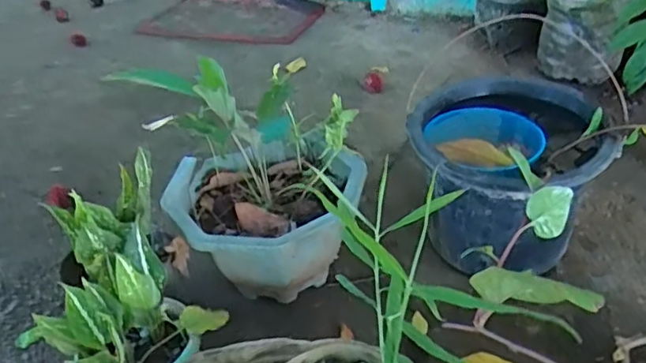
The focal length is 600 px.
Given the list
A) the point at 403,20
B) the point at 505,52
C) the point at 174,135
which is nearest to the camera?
the point at 174,135

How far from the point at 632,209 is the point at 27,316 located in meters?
0.945

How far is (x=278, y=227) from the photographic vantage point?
0.769 meters

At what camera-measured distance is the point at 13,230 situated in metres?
1.074

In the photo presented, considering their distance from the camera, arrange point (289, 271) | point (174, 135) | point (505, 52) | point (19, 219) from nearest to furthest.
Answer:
point (289, 271)
point (19, 219)
point (174, 135)
point (505, 52)

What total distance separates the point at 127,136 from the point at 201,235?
599mm

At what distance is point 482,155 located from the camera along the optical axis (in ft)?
2.653

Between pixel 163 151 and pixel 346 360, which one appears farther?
pixel 163 151

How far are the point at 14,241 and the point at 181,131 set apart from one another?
360 mm

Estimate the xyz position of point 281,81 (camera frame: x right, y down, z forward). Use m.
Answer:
(-0.059, -0.143, 0.855)

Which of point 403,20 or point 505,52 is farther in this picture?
point 403,20

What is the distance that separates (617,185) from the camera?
101.3 cm

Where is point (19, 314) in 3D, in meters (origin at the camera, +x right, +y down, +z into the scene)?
(-0.449, 0.197, 0.887)

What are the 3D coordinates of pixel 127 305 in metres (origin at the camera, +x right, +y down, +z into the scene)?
(-0.214, 0.136, 0.656)

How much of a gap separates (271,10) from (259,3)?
2.20 inches

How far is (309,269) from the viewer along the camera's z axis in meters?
0.805

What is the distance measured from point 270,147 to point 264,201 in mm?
106

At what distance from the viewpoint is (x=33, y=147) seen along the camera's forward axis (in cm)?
127.7

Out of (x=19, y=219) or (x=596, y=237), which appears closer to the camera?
(x=596, y=237)

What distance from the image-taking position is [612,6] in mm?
1186

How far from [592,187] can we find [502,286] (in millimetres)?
562

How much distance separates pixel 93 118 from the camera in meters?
1.395

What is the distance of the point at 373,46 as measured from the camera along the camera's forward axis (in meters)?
1.519
